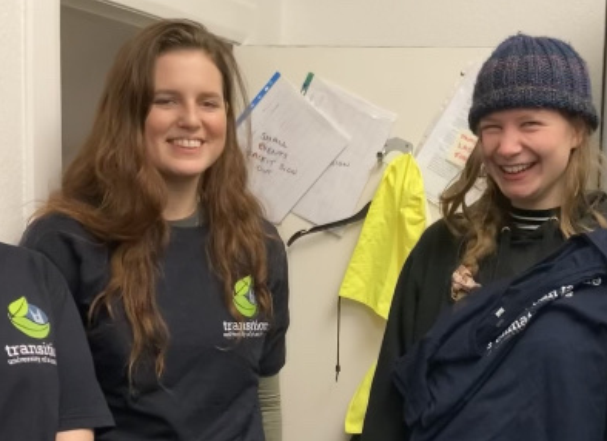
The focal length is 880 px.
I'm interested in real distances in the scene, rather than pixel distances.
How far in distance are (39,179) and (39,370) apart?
0.54 metres

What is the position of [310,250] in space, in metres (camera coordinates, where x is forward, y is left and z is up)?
(2.27, -0.02, -0.08)

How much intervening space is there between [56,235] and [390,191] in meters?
1.01

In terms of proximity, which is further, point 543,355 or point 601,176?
point 601,176

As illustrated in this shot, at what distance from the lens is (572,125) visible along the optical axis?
1.28 m

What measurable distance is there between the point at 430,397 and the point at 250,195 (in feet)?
1.75

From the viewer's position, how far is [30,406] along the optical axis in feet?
3.61

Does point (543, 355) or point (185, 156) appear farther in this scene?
point (185, 156)

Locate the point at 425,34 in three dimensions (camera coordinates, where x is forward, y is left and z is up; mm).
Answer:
(2460, -342, 515)

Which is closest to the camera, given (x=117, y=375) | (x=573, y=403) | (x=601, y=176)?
(x=573, y=403)

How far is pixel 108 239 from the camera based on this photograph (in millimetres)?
1413

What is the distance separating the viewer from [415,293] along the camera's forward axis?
1358mm

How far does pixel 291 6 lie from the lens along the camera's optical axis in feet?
8.49

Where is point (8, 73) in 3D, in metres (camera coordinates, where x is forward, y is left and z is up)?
(1.51, 0.48, 0.24)

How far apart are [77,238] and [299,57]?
1041 mm

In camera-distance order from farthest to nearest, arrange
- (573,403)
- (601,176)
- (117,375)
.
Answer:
(601,176)
(117,375)
(573,403)

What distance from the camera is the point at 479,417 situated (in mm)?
1174

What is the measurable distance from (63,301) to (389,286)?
109cm

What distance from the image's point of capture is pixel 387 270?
86.2 inches

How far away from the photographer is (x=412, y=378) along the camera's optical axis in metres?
1.26

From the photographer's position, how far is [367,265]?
2.20 metres

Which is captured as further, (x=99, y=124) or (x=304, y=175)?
(x=304, y=175)

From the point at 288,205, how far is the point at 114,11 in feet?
2.17
